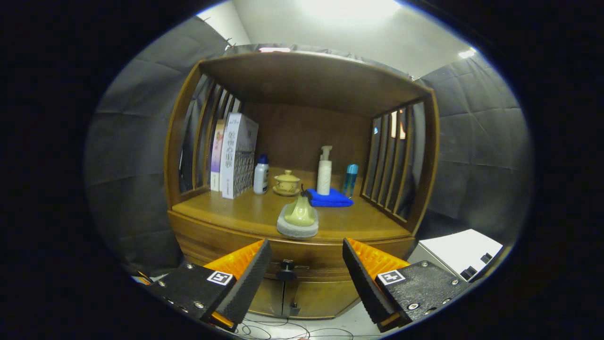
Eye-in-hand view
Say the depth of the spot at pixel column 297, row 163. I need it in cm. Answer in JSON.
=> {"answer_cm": 57.5}
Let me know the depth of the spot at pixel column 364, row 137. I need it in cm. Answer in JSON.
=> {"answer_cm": 56.8}
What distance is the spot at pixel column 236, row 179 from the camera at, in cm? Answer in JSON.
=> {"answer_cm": 38.1}
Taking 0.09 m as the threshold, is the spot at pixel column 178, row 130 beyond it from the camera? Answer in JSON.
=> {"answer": true}
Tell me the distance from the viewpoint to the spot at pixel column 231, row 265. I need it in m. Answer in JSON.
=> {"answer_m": 0.087}
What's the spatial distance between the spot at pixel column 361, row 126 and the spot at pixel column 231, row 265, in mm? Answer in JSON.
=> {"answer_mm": 625}
